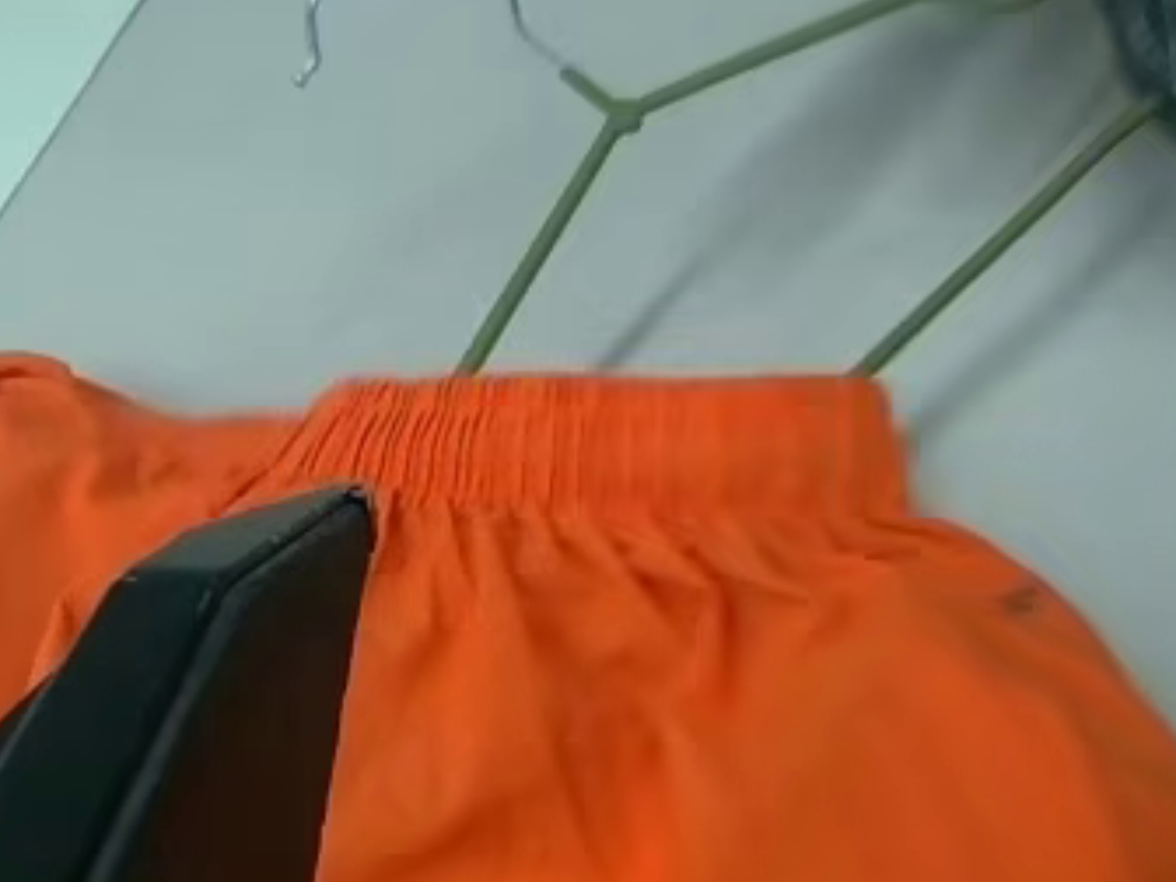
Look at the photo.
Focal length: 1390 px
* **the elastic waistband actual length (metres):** 0.127
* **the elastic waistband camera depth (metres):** 0.298
